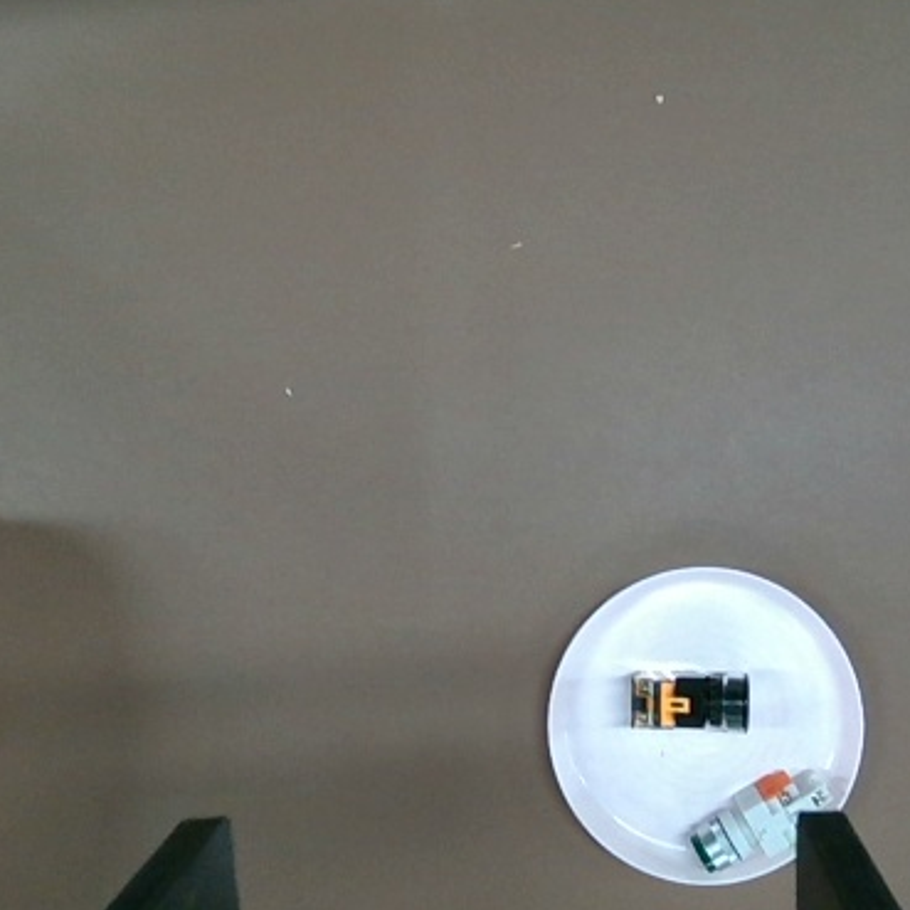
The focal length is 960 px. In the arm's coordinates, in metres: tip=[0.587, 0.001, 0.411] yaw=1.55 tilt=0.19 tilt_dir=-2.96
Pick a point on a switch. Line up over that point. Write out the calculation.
Switch: pixel (686, 701)
Going straight down, the gripper lands at: (579, 630)
Error right in the image: about 0.061 m
Error up in the image: about -0.039 m
Image right, in the arm's axes = (cos(yaw), sin(yaw)) = (cos(1.55), sin(1.55)) = (0.021, 1.000)
Image up, in the arm's axes = (-sin(yaw), cos(yaw)) = (-1.000, 0.021)
Move = error right * image right + error up * image up = 0.061 * (0.021, 1.000) + (-0.039) * (-1.000, 0.021) = (0.040, 0.060) m
Goal = tip + move = (0.587, 0.001) + (0.040, 0.060) = (0.627, 0.061) m
Length of the move = sqrt(0.040^2 + 0.060^2) = 0.072 m
Lined up to begin with (within 0.02 m)? 0.072 >= 0.02, so no
